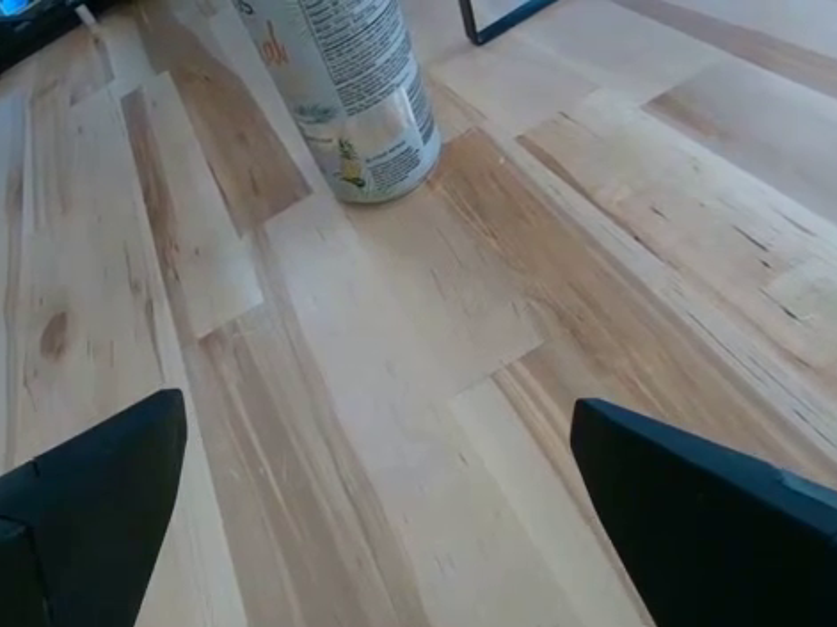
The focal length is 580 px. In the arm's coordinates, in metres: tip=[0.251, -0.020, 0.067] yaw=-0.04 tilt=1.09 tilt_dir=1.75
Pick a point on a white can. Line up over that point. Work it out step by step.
White can: pixel (333, 43)
Going straight down, the gripper lands at: (476, 546)
Error right in the picture ≈ -0.012 m
Error up in the picture ≈ 0.150 m
Picture right, in the arm's axes = (cos(yaw), sin(yaw)) = (cos(-0.04), sin(-0.04)) = (0.999, -0.040)
Picture up, in the arm's axes = (-sin(yaw), cos(yaw)) = (0.040, 0.999)
Move = error right × picture right + error up × picture up = -0.012 × (0.999, -0.040) + 0.150 × (0.040, 0.999) = (-0.006, 0.150) m
New position = tip + move = (0.251, -0.020) + (-0.006, 0.150) = (0.245, 0.130) m
Length of the move = √((-0.006)² + 0.150²) = 0.150 m
Lined up before the move (within 0.02 m)? 0.150 ≥ 0.02, so no
